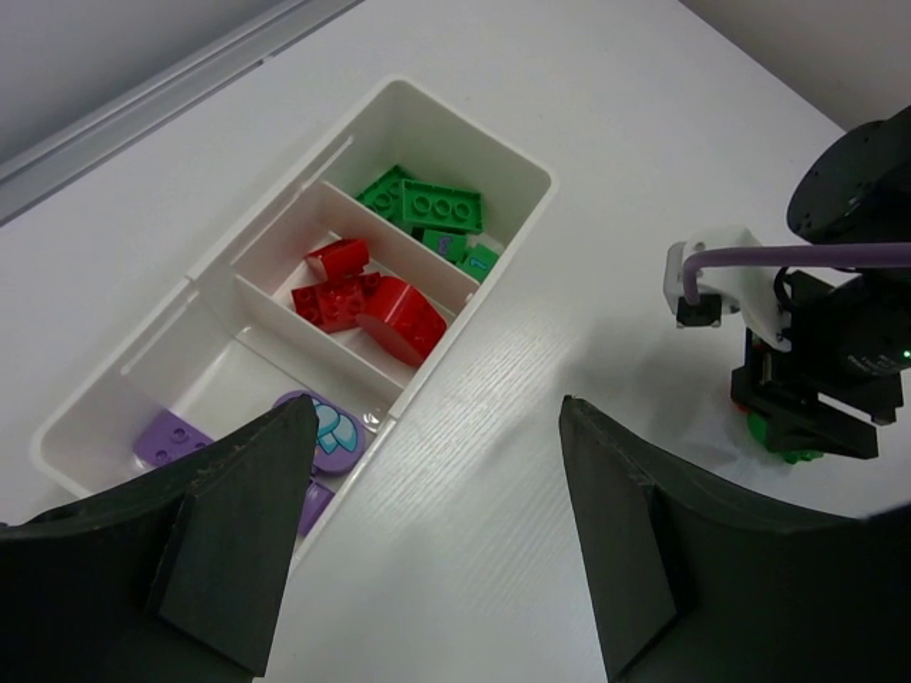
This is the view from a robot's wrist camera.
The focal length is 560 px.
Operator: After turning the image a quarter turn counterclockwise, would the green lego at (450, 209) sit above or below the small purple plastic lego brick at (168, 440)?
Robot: above
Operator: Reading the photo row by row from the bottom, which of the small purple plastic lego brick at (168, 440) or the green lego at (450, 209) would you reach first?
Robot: the small purple plastic lego brick
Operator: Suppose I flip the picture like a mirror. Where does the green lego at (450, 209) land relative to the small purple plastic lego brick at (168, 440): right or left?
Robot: left
